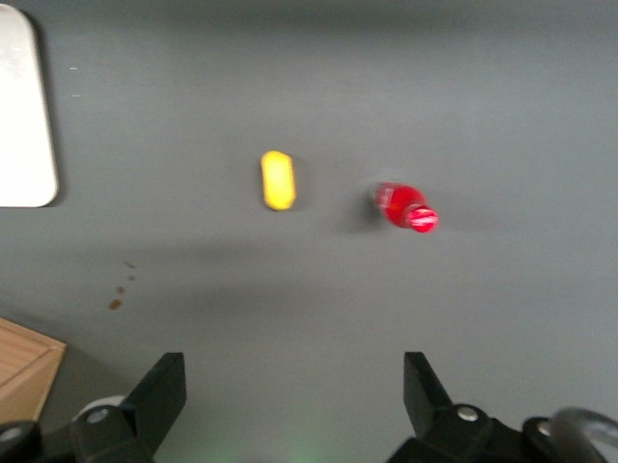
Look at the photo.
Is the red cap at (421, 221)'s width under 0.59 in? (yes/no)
no
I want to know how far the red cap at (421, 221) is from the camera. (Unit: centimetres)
37.9 cm
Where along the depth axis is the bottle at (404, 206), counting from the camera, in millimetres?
411 mm
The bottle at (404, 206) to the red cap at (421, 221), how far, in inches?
1.5 in
